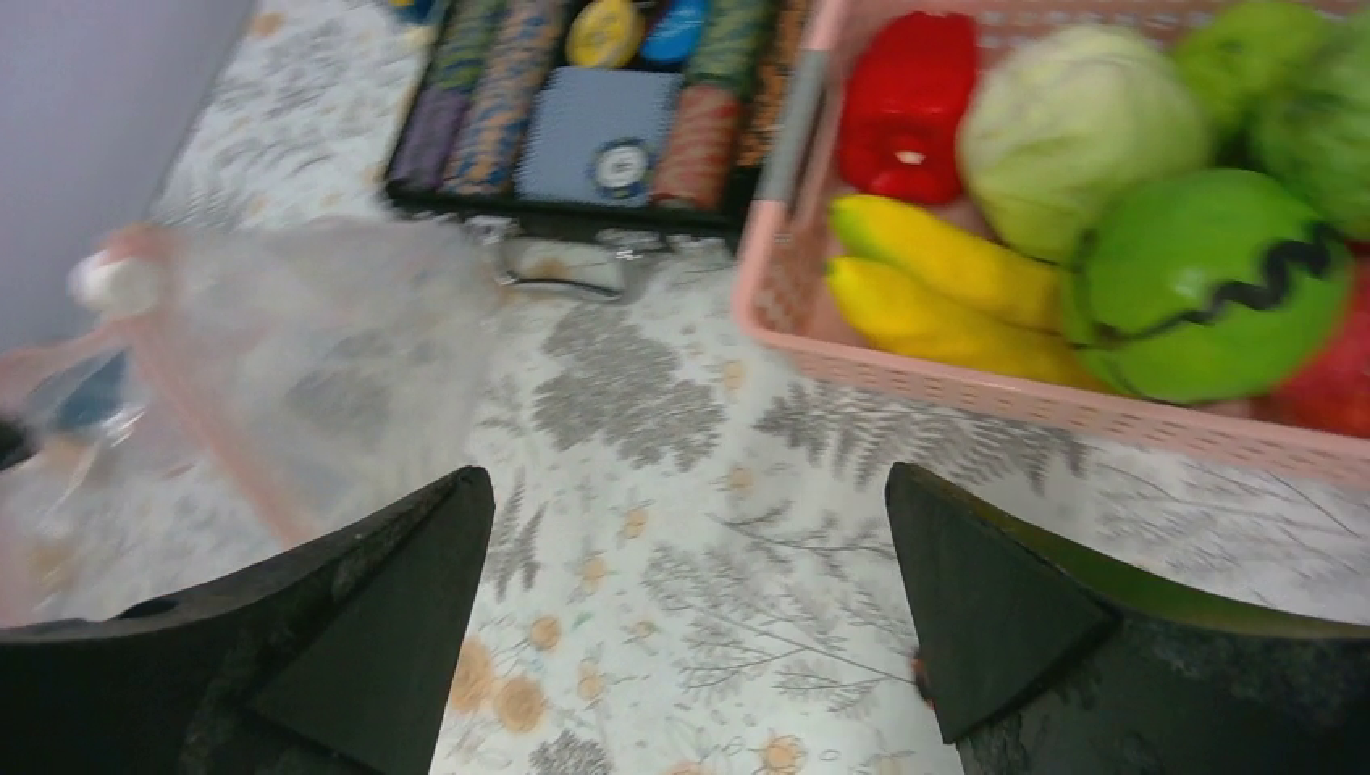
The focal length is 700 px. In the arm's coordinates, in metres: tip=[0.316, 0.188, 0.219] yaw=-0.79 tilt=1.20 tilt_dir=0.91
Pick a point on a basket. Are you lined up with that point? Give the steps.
Basket: pixel (782, 305)
Going straight down, the gripper lands at: (836, 556)
Error right in the picture ≈ -0.010 m
Error up in the picture ≈ 0.115 m
Picture right, in the arm's axes = (cos(yaw), sin(yaw)) = (cos(-0.79), sin(-0.79)) = (0.704, -0.710)
Picture up, in the arm's axes = (-sin(yaw), cos(yaw)) = (0.710, 0.704)
Move = error right × picture right + error up × picture up = -0.010 × (0.704, -0.710) + 0.115 × (0.710, 0.704) = (0.075, 0.088) m
New position = tip + move = (0.316, 0.188) + (0.075, 0.088) = (0.391, 0.276) m
Distance to move = √(0.075² + 0.088²) = 0.116 m
Lined up (within 0.02 m)? 0.116 ≥ 0.02, so no
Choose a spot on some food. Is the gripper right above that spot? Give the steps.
Food: pixel (1206, 283)
Going straight down, the gripper lands at: (836, 556)
Error right in the picture ≈ 0.133 m
Error up in the picture ≈ 0.066 m
Picture right, in the arm's axes = (cos(yaw), sin(yaw)) = (cos(-0.79), sin(-0.79)) = (0.704, -0.710)
Picture up, in the arm's axes = (-sin(yaw), cos(yaw)) = (0.710, 0.704)
Move = error right × picture right + error up × picture up = 0.133 × (0.704, -0.710) + 0.066 × (0.710, 0.704) = (0.140, -0.048) m
New position = tip + move = (0.316, 0.188) + (0.140, -0.048) = (0.456, 0.140) m
Distance to move = √(0.140² + (-0.048)²) = 0.148 m
Lined up (within 0.02 m)? 0.148 ≥ 0.02, so no
